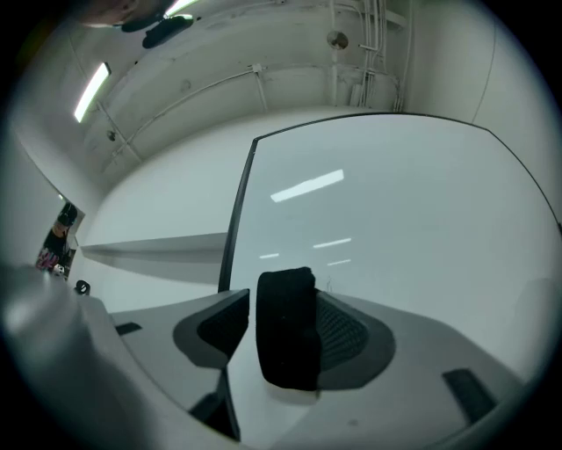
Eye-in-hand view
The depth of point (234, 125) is 1195 millimetres.
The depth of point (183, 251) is 586 millimetres.
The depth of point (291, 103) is 1270 millimetres.
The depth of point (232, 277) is 180 millimetres.
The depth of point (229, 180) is 566 millimetres.
